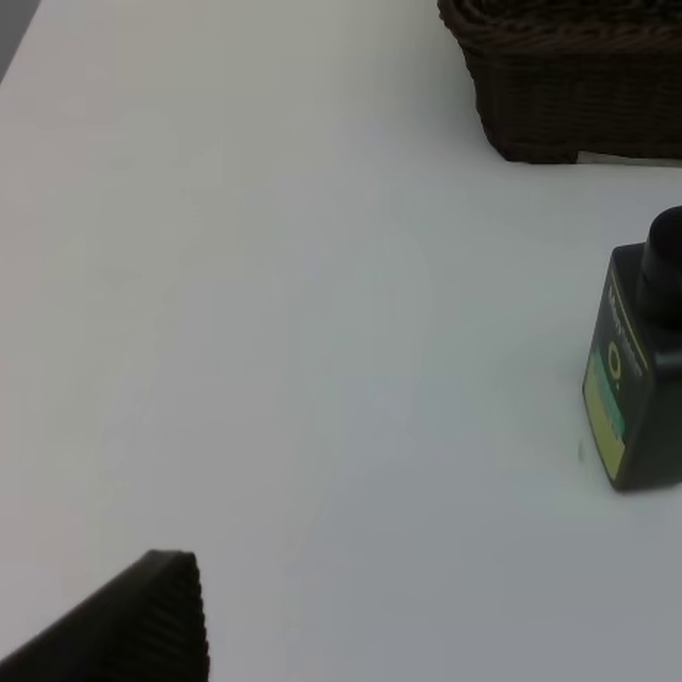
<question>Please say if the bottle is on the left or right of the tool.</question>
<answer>Right.</answer>
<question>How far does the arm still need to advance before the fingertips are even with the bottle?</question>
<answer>19.9 centimetres.</answer>
